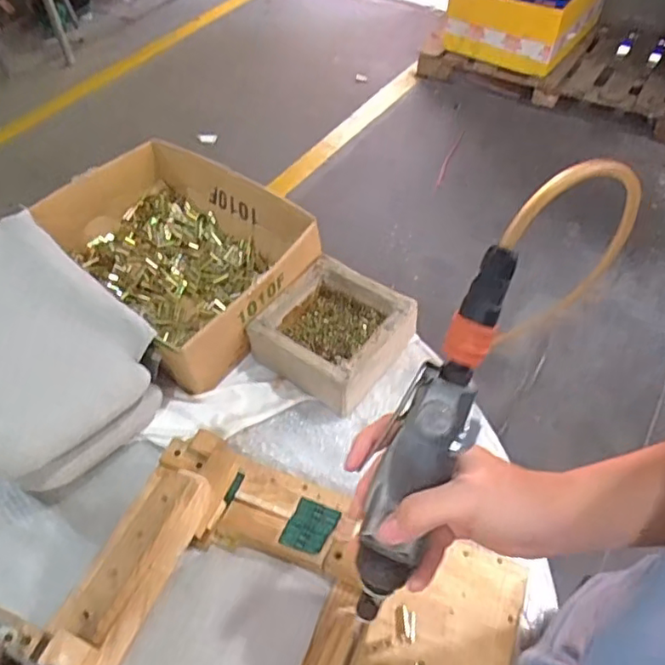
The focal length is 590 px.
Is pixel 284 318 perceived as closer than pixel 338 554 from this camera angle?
No

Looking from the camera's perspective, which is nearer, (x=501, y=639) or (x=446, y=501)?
(x=446, y=501)

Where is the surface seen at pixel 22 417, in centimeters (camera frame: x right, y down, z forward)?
(-34.5, 9.4, 65.7)

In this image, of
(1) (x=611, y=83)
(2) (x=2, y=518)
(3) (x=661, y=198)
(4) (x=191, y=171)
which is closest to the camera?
(2) (x=2, y=518)

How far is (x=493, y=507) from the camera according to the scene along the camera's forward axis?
37.4 centimetres

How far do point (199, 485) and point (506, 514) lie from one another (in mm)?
324

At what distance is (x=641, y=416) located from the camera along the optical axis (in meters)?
1.55

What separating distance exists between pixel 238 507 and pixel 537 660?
1.064 feet

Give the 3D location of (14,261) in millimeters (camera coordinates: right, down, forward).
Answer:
(-443, -99, 824)

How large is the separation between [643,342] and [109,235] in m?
1.49

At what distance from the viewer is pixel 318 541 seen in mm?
611

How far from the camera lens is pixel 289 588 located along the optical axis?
23.06 inches

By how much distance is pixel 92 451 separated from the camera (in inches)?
27.91

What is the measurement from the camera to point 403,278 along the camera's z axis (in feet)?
6.43

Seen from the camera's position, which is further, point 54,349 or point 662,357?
point 662,357

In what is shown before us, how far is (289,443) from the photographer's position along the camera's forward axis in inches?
29.63

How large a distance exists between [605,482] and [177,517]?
37.4 centimetres

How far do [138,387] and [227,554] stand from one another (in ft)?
0.72

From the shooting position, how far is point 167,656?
20.81 inches

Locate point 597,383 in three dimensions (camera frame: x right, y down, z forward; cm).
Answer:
(72.3, 13.8, 161.2)

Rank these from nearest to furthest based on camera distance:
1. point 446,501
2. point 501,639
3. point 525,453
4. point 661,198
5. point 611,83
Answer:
point 446,501
point 501,639
point 525,453
point 661,198
point 611,83

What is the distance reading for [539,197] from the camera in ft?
1.13

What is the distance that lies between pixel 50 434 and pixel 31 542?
0.477ft
